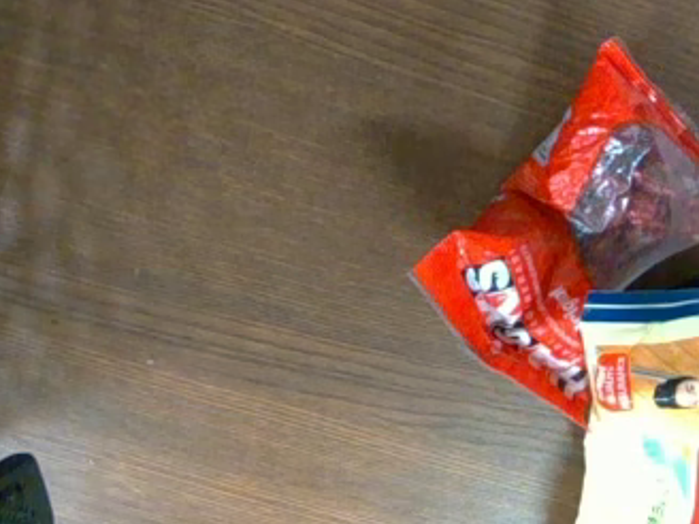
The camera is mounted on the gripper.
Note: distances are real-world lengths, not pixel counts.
Going straight from the spot at (139, 295) to the spot at (233, 256) covers 51 millimeters.
For the spot at (139, 295) versus the spot at (672, 143), closer to the camera is the spot at (672, 143).
The spot at (24, 516) is at a depth of 93 millimeters.
The spot at (233, 256) appears at a camera distance of 349 millimeters.
The vector from the spot at (307, 282) to the spot at (672, 143) has a length of 182 millimeters.
Between the spot at (307, 282) and the spot at (625, 218), the more distant from the lens is the spot at (307, 282).
